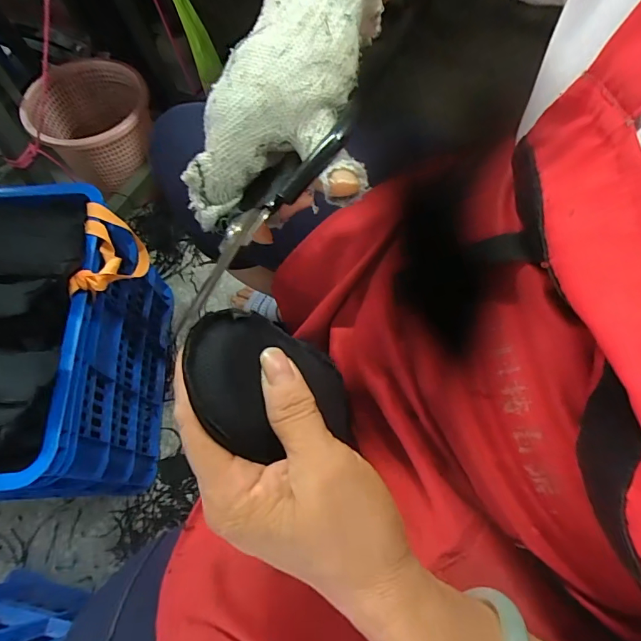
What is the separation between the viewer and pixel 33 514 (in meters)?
0.728

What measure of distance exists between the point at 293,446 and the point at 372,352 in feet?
0.543

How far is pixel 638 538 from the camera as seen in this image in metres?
0.166

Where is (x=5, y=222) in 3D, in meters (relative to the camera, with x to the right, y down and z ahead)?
(-0.424, -0.132, 0.583)

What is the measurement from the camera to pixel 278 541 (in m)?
0.170

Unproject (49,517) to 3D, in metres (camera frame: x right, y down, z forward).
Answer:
(-0.453, 0.330, 0.727)

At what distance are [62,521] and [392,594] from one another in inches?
29.78

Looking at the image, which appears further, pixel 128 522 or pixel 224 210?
pixel 128 522

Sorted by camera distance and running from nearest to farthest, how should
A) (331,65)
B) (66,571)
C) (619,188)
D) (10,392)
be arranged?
1. (619,188)
2. (331,65)
3. (10,392)
4. (66,571)

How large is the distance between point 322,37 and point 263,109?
0.159 feet

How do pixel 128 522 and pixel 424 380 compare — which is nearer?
pixel 424 380

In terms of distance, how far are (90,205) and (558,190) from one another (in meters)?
0.598

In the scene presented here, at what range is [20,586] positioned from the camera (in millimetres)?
645

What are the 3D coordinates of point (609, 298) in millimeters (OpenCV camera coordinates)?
(112, -9, 169)

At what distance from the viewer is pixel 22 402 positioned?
463mm

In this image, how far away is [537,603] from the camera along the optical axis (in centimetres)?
28.6

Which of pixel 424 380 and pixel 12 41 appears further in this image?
pixel 12 41

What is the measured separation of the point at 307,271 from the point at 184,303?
485 millimetres

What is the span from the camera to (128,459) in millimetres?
670

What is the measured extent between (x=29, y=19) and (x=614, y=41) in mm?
1417

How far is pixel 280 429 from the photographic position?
18.7cm

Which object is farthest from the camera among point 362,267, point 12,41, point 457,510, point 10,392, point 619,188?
point 12,41

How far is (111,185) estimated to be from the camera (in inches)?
34.57
